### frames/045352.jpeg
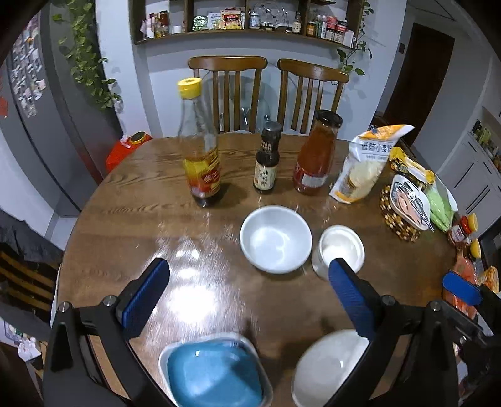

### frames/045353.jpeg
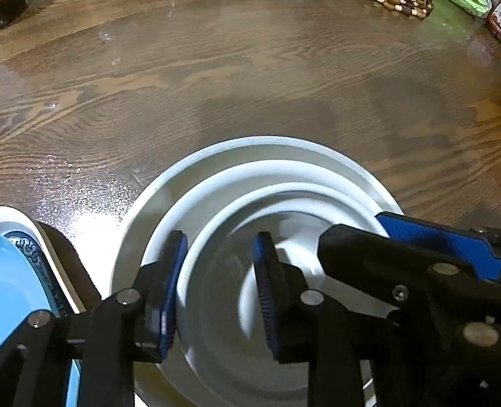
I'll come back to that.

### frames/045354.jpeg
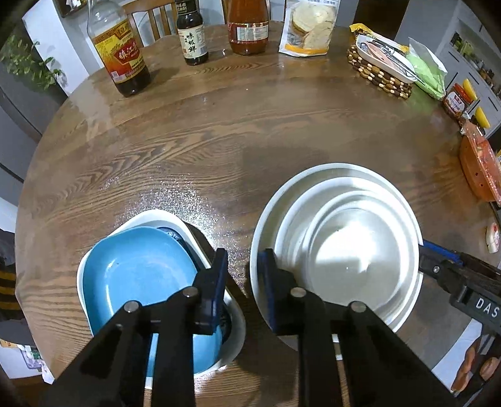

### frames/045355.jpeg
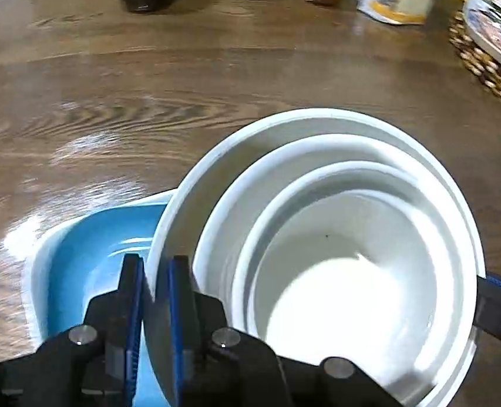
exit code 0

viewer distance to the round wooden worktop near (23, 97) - 26.5 centimeters
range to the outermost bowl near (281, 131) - 13.3 centimeters
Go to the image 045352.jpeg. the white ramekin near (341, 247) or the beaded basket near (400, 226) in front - the white ramekin
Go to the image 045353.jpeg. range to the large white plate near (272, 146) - 12.9 centimeters
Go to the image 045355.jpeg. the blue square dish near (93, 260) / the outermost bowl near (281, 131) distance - 13.8 centimeters
